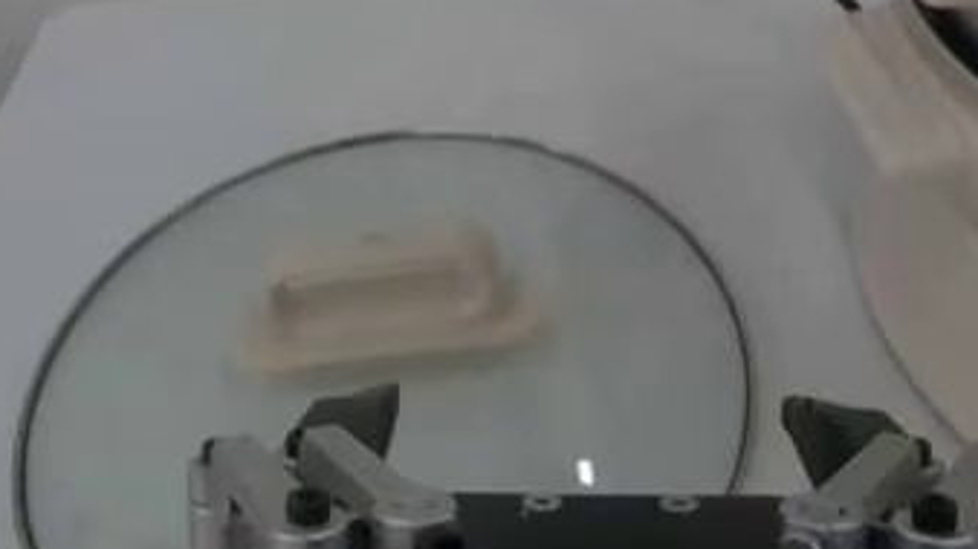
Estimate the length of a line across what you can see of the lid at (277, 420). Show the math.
Physical span ≈ 27.9 cm
Endpoints: (20, 532), (692, 242)
Span in the image = √((692 − 20)² + (532 − 242)²) = 732 px
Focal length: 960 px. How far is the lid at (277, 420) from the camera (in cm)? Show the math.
Depth = focal length × physical span / span in the image = 960 × 27.9 / 732 = 36.6 cm
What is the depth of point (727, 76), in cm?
51.4
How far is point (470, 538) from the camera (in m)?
0.152
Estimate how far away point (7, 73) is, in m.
0.605
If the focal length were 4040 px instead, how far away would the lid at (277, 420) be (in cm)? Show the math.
Depth = focal length × physical span / span in the image = 4040 × 27.9 / 732 = 154.0 cm
